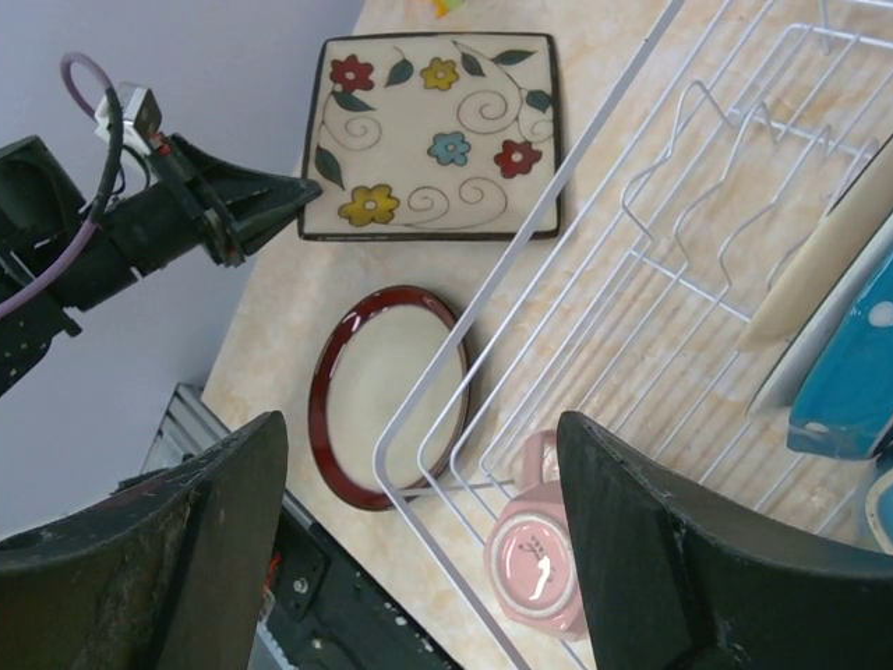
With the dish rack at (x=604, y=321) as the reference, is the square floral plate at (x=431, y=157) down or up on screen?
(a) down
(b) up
(b) up
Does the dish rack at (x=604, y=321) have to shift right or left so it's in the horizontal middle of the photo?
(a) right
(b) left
(b) left
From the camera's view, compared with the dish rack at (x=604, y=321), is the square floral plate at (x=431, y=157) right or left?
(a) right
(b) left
(b) left
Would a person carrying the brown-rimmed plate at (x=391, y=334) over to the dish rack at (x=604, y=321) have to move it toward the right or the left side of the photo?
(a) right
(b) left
(a) right
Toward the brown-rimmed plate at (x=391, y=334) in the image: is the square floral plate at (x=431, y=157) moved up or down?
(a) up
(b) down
(b) down
